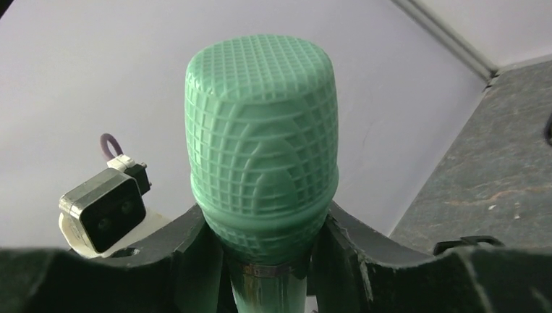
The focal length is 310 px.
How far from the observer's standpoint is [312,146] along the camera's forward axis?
7.0cm

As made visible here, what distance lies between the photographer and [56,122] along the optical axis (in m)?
0.627

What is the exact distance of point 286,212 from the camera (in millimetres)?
77

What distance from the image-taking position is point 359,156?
74.7 cm

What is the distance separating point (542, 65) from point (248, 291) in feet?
2.483

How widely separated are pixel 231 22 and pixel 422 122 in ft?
1.655

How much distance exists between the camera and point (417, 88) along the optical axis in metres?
0.756

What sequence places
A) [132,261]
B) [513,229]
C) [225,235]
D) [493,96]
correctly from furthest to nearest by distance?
[493,96] → [513,229] → [225,235] → [132,261]

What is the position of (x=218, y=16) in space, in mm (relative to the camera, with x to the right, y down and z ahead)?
(-124, -301, 668)

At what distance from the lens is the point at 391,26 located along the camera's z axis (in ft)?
2.409

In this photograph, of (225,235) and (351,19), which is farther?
(351,19)

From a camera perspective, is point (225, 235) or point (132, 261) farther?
point (225, 235)

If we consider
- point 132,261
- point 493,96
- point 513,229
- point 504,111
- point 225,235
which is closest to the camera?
point 132,261

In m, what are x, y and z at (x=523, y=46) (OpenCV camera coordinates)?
(0.513, -0.227, 0.652)

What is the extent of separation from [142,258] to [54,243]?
0.746m

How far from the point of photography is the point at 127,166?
21.8 centimetres

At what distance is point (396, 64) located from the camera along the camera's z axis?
29.29 inches

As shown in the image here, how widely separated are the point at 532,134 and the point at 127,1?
79.4 cm

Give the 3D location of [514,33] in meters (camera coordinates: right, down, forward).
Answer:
(0.483, -0.249, 0.638)

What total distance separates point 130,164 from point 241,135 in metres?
0.184

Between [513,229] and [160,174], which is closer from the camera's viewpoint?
[513,229]

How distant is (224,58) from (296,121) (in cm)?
2.3

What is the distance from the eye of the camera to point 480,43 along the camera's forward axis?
717mm
